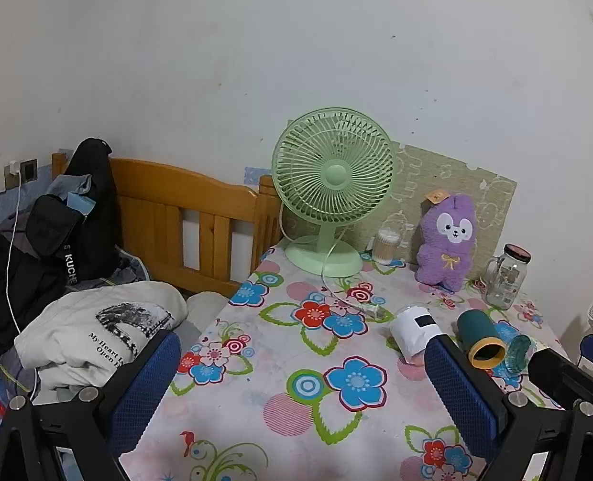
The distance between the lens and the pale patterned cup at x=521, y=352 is 35.1 cm.
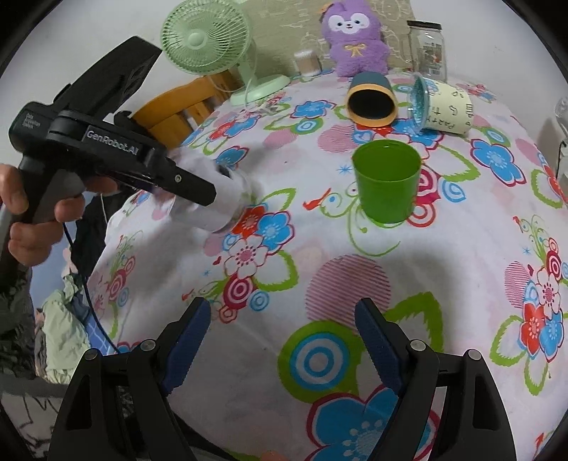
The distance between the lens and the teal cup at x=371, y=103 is 24.0 cm.
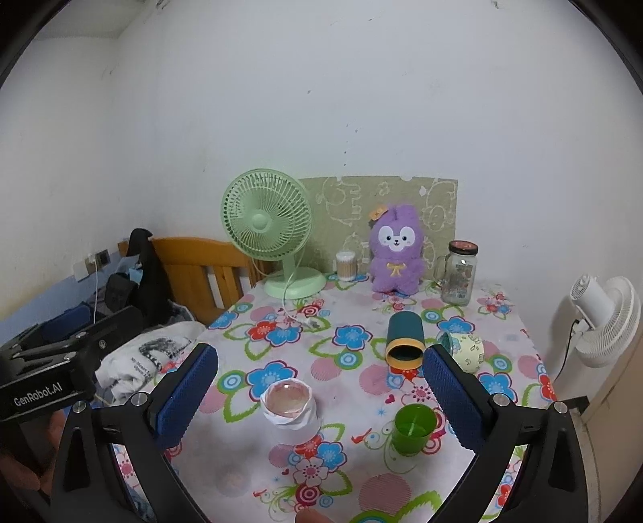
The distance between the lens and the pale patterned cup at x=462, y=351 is 30.9 cm.
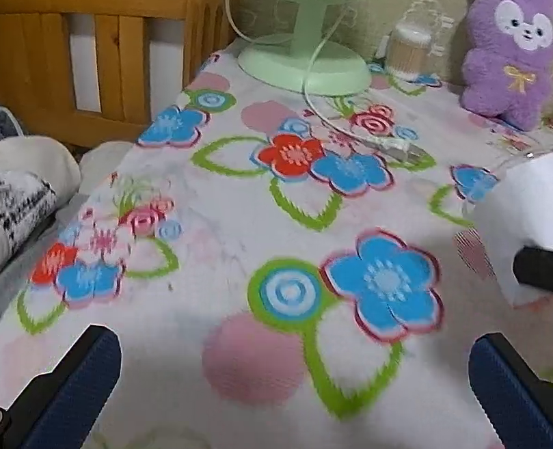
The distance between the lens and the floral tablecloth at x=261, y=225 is 29.4 cm.
